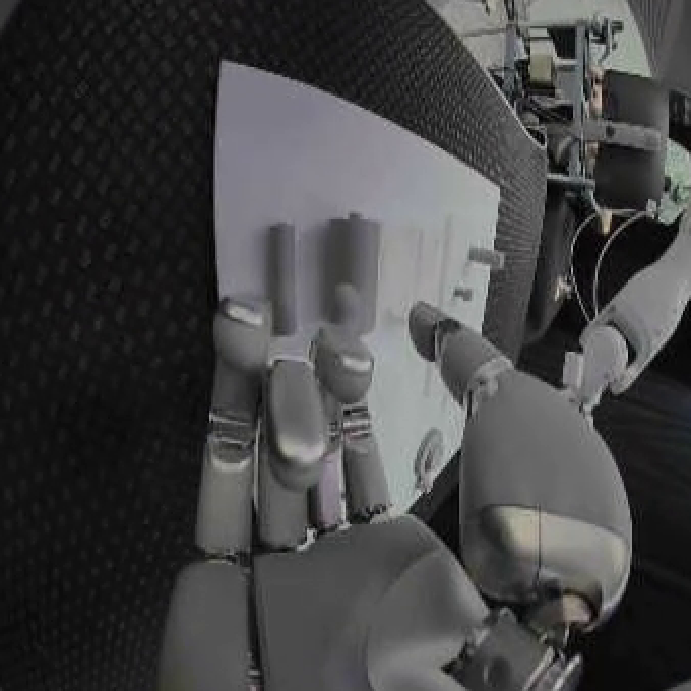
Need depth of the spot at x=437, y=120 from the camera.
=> 0.22 meters
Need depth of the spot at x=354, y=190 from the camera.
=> 0.18 meters
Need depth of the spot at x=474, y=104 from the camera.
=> 0.25 meters
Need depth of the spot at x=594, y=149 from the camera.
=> 0.76 meters
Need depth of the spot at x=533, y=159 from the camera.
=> 0.43 meters
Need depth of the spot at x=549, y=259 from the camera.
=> 1.04 meters
